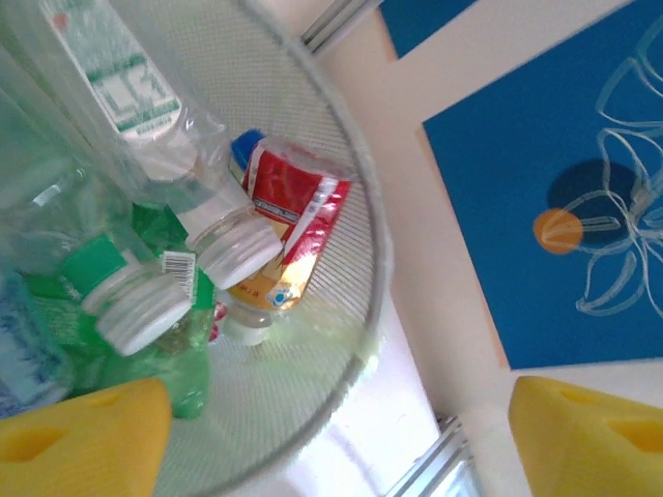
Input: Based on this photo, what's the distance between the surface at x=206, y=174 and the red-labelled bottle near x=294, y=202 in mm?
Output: 49 mm
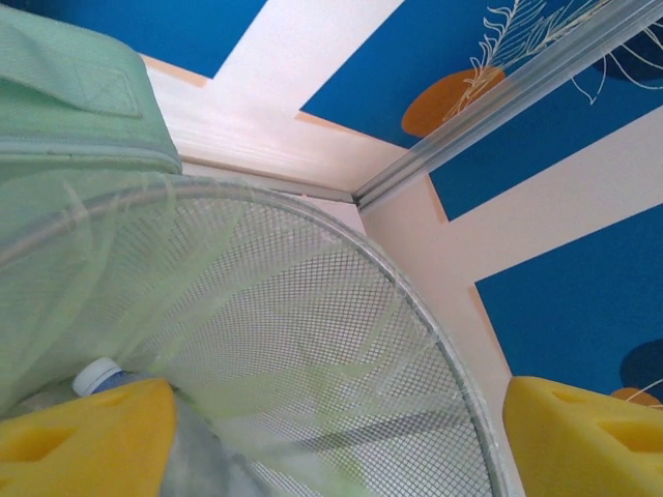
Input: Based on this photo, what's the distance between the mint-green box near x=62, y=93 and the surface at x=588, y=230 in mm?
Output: 599 mm
